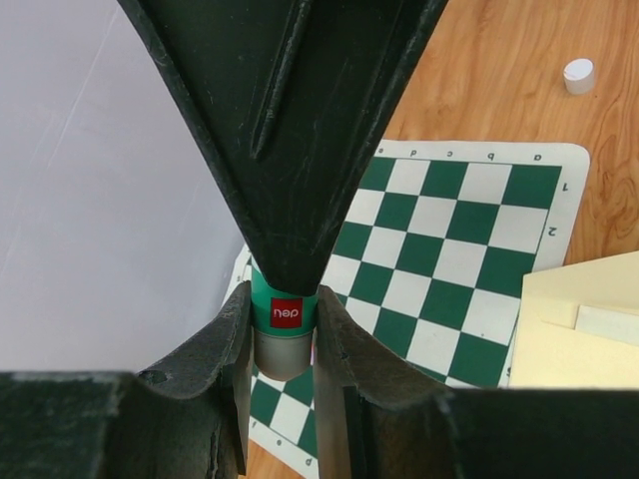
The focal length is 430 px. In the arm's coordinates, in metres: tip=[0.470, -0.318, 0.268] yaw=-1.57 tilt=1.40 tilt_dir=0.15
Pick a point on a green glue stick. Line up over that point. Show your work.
Green glue stick: pixel (284, 311)
Spot straight below the gripper: (495, 379)
Offset right in the image ≈ 0.018 m, ignoring height (the point only appears left of the landing spot because of the viewpoint)
Offset up in the image ≈ -0.015 m, ignoring height (the point only appears above the landing spot because of the viewpoint)
Image right, in the arm's axes = (cos(yaw), sin(yaw)) = (cos(-1.57), sin(-1.57)) = (0.001, -1.000)
Image up, in the arm's axes = (-sin(yaw), cos(yaw)) = (1.000, 0.001)
Move = offset right × image right + offset up × image up = 0.018 × (0.001, -1.000) + (-0.015) × (1.000, 0.001) = (-0.015, -0.018) m
New position = tip + move = (0.470, -0.318) + (-0.015, -0.018) = (0.455, -0.336) m
Length of the move = √((-0.015)² + (-0.018)²) = 0.023 m
Lined up before moving (within 0.02 m)? 0.023 ≥ 0.02, so no
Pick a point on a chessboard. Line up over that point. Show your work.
Chessboard: pixel (460, 219)
Spot straight below the gripper: (495, 379)
Offset right in the image ≈ -0.003 m
Offset up in the image ≈ 0.135 m
Image right, in the arm's axes = (cos(yaw), sin(yaw)) = (cos(-1.57), sin(-1.57)) = (0.001, -1.000)
Image up, in the arm's axes = (-sin(yaw), cos(yaw)) = (1.000, 0.001)
Move = offset right × image right + offset up × image up = -0.003 × (0.001, -1.000) + 0.135 × (1.000, 0.001) = (0.135, 0.003) m
New position = tip + move = (0.470, -0.318) + (0.135, 0.003) = (0.605, -0.315) m
Length of the move = √(0.135² + 0.003²) = 0.135 m
Lined up before moving (within 0.02 m)? 0.135 ≥ 0.02, so no
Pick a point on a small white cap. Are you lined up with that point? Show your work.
Small white cap: pixel (580, 67)
Spot straight below the gripper: (495, 379)
Offset right in the image ≈ 0.113 m
Offset up in the image ≈ 0.225 m
Image right, in the arm's axes = (cos(yaw), sin(yaw)) = (cos(-1.57), sin(-1.57)) = (0.001, -1.000)
Image up, in the arm's axes = (-sin(yaw), cos(yaw)) = (1.000, 0.001)
Move = offset right × image right + offset up × image up = 0.113 × (0.001, -1.000) + 0.225 × (1.000, 0.001) = (0.225, -0.113) m
New position = tip + move = (0.470, -0.318) + (0.225, -0.113) = (0.695, -0.431) m
Length of the move = √(0.225² + (-0.113)²) = 0.252 m
Lined up (within 0.02 m)? 0.252 ≥ 0.02, so no
